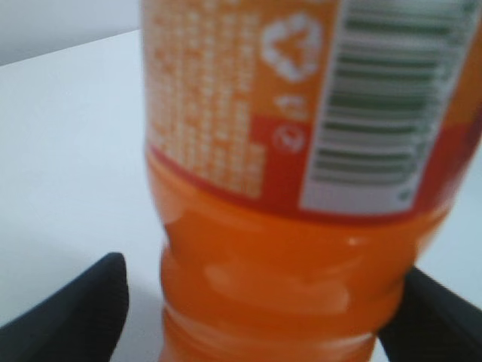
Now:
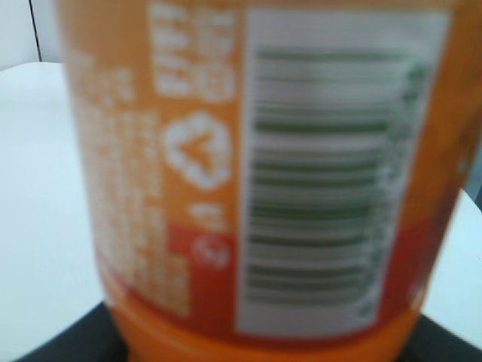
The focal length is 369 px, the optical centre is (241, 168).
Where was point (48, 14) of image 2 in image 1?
out of view
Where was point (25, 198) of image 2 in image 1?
[133, 173]
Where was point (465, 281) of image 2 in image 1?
out of view
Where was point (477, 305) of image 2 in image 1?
out of view
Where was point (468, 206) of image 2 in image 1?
out of view
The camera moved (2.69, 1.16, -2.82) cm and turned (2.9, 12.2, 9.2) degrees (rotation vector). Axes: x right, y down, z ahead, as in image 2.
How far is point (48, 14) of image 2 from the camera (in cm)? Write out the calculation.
Same point in image 1: out of view, so can't triangulate
Estimated depth ~ 60.8 cm
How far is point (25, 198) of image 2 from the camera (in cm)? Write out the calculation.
Same point in image 1: (133, 173)
Lens distortion: small
Corrected for the turn = (133, 173) rotated by (-2.9, -12.2, -9.2) degrees = (44, 219)
Shift in y = 219 - 198 = 21 px
Pixels from centre = 219 - 168 = 51 px
Depth = (focal length * move down - pixels from centre * move ahead) / shift = (369 * 1.16 - 51 * (-2.82)) / 21 = (428.04 - (-143.82)) / 21 = 571.86 / 21 = 27.2 cm
